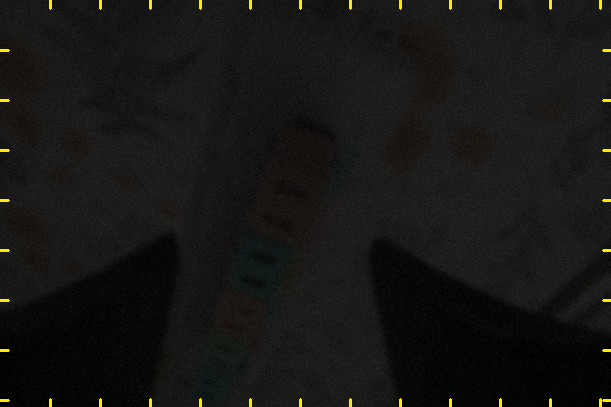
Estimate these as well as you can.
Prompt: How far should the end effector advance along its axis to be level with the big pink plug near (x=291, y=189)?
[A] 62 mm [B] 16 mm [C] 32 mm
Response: [C] 32 mm

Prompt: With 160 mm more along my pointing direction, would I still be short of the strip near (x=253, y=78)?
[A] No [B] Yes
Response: [A] No

